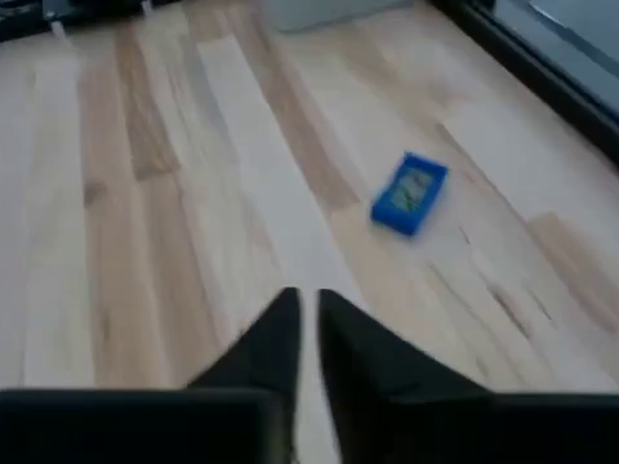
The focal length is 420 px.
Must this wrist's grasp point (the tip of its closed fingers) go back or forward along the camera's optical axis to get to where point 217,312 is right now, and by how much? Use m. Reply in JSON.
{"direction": "forward", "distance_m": 0.158}

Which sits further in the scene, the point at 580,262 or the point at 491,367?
the point at 580,262

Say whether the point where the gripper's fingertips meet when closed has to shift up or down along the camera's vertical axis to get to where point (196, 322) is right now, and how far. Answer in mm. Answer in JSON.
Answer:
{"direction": "down", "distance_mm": 39}

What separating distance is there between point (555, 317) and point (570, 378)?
0.120 ft

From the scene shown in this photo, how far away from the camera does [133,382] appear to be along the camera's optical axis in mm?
241

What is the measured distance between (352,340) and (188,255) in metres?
0.237

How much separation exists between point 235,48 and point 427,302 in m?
0.336

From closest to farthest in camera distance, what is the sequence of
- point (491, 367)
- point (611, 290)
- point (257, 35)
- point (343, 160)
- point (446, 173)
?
point (491, 367)
point (611, 290)
point (446, 173)
point (343, 160)
point (257, 35)

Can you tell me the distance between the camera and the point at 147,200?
12.71 inches

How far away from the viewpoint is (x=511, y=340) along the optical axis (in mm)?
259

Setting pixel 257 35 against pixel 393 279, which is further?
pixel 257 35

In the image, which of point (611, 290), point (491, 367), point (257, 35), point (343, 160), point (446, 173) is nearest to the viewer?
point (491, 367)

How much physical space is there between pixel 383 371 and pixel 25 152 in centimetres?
40.9

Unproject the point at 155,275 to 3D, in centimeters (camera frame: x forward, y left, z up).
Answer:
(28.3, 10.8, -3.0)

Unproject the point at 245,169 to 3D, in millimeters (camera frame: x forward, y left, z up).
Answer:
(342, 53, 51)

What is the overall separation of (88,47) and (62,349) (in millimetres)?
364

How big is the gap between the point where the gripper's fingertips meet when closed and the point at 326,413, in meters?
0.149

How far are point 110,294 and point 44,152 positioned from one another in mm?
175

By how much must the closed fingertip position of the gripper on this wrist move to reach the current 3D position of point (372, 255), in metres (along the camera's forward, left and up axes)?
(0.184, -0.042, 0.003)

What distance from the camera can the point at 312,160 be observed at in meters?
0.347

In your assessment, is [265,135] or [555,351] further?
[265,135]

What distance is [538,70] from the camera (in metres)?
0.389

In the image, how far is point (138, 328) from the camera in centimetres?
26.0

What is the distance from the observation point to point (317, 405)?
235mm

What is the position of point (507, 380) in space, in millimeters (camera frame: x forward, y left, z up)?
(245, -111, -84)

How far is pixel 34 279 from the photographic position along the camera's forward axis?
281 millimetres

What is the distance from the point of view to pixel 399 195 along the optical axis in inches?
12.21
